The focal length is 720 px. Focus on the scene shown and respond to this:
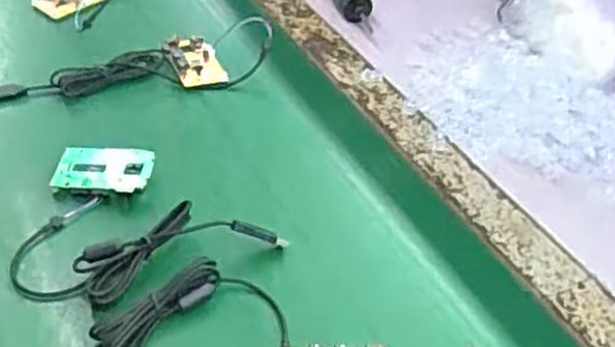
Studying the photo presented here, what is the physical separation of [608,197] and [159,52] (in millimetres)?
440

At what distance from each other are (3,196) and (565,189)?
1.559 feet

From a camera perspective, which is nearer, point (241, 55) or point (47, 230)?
point (47, 230)

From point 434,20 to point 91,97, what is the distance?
40.5cm

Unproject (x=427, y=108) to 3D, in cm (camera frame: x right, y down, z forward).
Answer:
(11.5, -6.3, 69.6)

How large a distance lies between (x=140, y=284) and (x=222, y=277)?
0.197 ft

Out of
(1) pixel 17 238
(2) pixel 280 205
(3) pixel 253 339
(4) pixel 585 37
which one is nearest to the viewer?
(3) pixel 253 339

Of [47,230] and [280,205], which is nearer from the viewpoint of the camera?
[47,230]

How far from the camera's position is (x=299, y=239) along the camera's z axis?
56.8 cm

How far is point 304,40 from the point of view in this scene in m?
0.775

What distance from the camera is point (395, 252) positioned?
0.552 metres

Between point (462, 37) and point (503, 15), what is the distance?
6.2cm

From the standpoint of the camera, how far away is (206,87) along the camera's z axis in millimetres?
695

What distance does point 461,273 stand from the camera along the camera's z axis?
541mm

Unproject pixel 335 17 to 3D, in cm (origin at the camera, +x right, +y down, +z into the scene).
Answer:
(3.1, -18.0, 82.6)

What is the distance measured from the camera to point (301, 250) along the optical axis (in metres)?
0.561

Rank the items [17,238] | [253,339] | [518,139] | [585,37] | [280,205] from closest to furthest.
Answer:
[253,339]
[17,238]
[280,205]
[518,139]
[585,37]

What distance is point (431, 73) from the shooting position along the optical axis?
74.8 cm

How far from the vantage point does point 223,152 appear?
0.636 metres

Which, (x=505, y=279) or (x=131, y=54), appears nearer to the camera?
(x=505, y=279)

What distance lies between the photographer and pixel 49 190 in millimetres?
569

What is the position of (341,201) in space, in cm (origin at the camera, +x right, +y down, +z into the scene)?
(2.7, 2.3, 59.4)

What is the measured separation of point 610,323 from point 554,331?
0.046m
